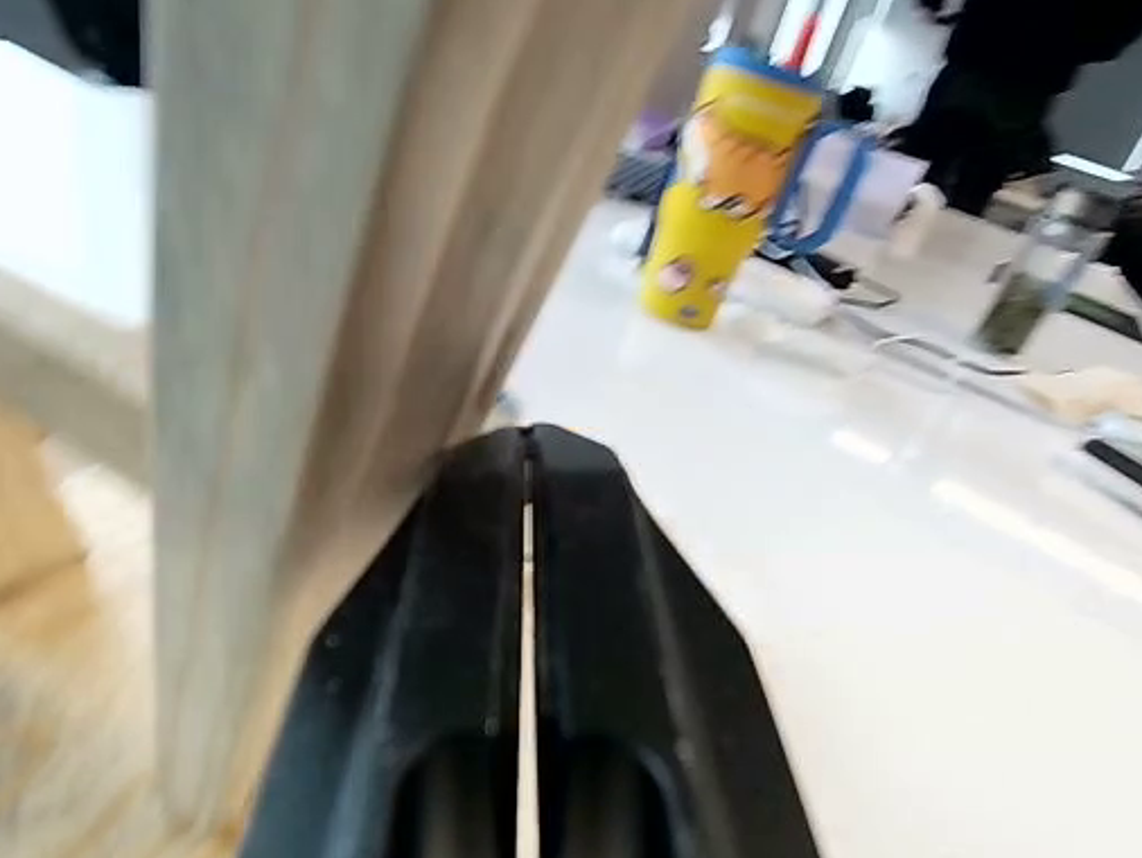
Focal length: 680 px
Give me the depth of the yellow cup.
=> 18.9 in
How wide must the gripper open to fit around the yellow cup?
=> 3.1 in
